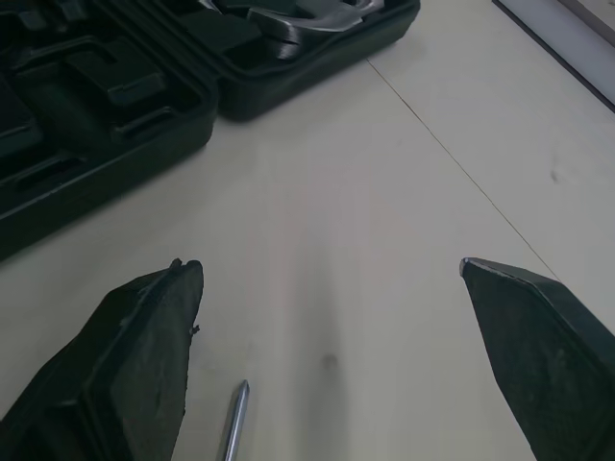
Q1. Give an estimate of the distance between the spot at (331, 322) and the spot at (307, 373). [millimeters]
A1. about 24 mm

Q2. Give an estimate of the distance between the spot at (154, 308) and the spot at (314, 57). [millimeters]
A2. about 188 mm

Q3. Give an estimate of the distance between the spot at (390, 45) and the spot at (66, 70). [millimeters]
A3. about 228 mm

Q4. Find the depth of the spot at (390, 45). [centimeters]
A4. about 29.6 cm

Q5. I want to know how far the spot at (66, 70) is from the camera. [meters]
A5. about 0.164 m

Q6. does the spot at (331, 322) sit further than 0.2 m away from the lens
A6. no

